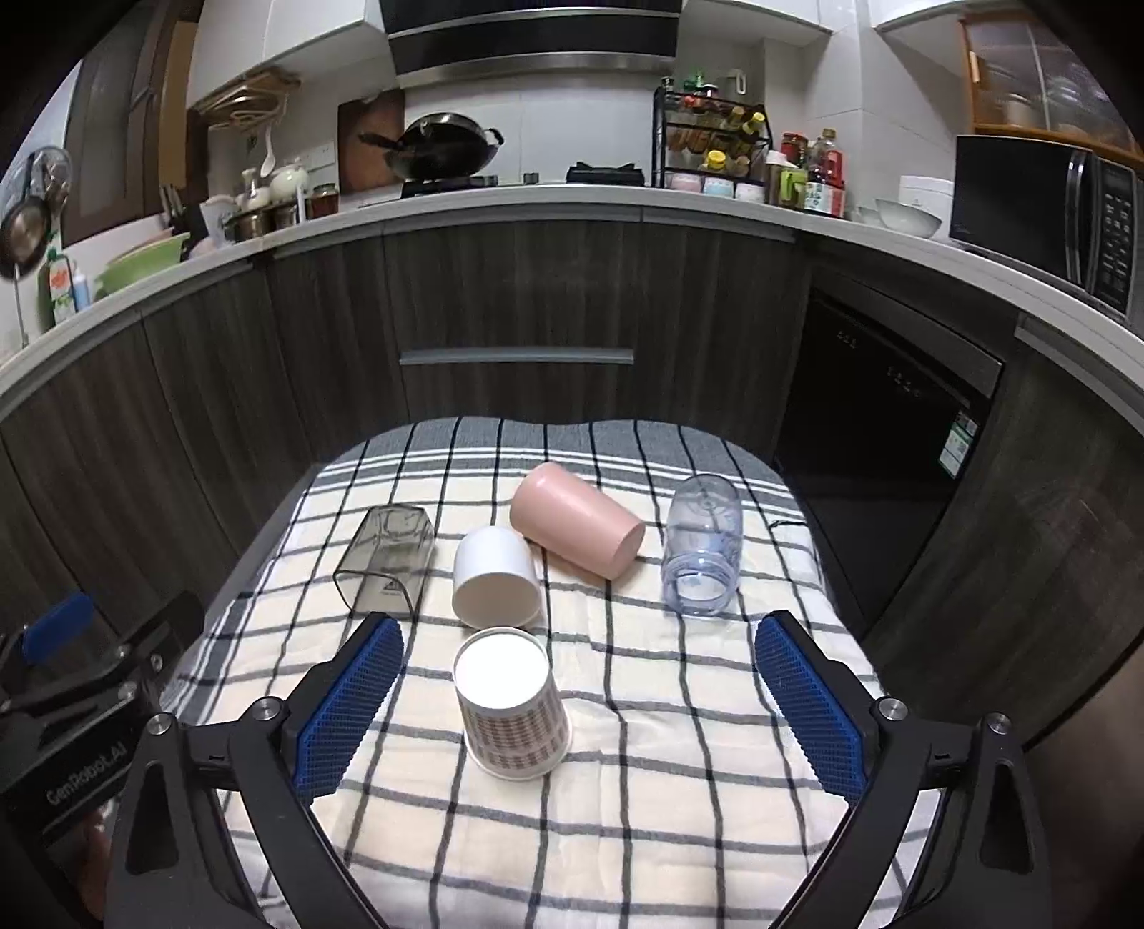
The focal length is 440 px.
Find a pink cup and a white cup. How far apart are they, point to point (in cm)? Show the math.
Pink cup: pixel (576, 519), depth ≈ 37.0 cm
White cup: pixel (495, 577), depth ≈ 30.8 cm
Difference across the image ≈ 6.9 cm
Depth difference = 37.0 − 30.8 = 6.2 cm
Straight-line distance = √(difference across the image² + depth difference²) = √(6.9² + 6.2²) = 9.3 cm
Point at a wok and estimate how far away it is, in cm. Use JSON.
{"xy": [437, 154], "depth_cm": 86.5}
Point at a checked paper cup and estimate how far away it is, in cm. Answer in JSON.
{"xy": [512, 708], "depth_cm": 19.6}
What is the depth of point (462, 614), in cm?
32.3
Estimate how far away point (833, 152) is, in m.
0.678
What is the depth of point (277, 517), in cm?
106.6
